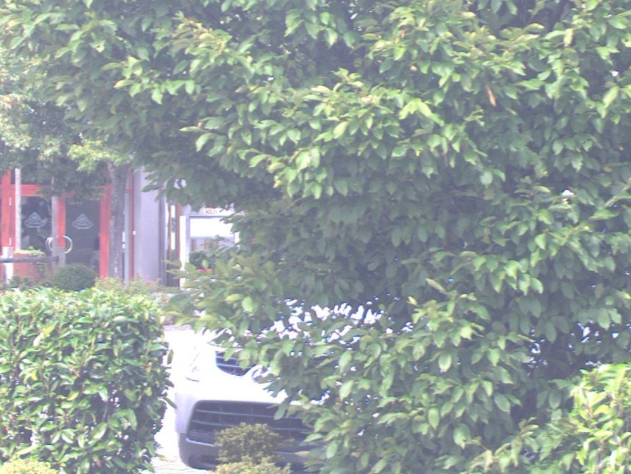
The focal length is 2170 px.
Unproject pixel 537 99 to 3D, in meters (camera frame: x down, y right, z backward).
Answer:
(-0.38, 0.62, -6.11)

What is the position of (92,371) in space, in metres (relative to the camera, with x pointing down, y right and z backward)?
(0.57, -0.96, -9.33)

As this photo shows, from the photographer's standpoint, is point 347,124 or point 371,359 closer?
point 347,124

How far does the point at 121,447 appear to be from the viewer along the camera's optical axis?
949cm

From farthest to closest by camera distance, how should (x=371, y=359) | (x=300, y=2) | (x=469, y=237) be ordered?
(x=371, y=359) > (x=469, y=237) > (x=300, y=2)

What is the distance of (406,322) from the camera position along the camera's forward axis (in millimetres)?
7411

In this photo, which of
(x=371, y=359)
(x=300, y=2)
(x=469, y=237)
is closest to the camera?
(x=300, y=2)

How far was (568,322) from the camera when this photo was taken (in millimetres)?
6799

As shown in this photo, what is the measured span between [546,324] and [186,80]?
1301 mm

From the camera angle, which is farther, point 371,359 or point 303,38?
point 371,359

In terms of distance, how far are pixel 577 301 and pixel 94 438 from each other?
3.44 meters

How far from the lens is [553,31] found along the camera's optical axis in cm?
703

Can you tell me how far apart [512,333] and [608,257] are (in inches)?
18.2

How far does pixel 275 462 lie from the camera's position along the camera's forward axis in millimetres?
10069

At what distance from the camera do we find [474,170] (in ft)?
20.0

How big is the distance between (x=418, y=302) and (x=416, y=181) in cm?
77

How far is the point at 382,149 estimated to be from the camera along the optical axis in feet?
19.9

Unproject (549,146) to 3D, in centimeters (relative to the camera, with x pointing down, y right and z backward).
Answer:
(-27, 70, -645)

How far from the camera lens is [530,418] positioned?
660 centimetres

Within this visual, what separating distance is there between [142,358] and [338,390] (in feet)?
8.29

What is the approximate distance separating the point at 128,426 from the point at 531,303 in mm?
3490

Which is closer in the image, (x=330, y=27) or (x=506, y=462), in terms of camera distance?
(x=330, y=27)

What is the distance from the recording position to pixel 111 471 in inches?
373
